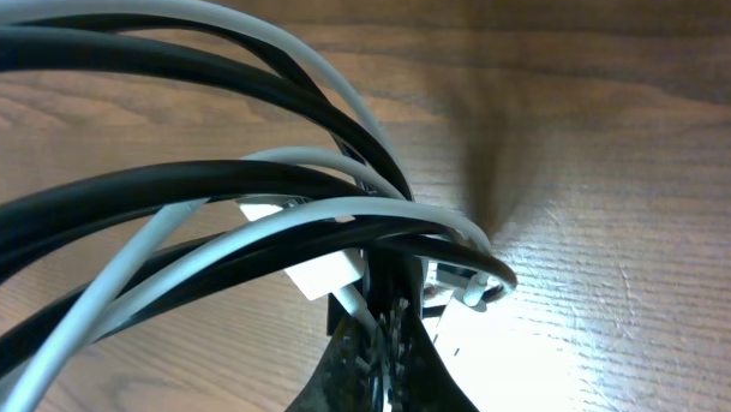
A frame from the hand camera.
- the surface at [595, 40] depth from viewpoint: 13.5cm
- the surface at [562, 285] camera range: 15.5cm
- the surface at [149, 190] observed depth: 5.4cm
- the surface at [429, 35] distance from viewpoint: 16.0cm
- the surface at [149, 190] to the surface at [543, 169] straight line: 13.9cm
- sensor-to-surface at [543, 169] distance: 15.0cm
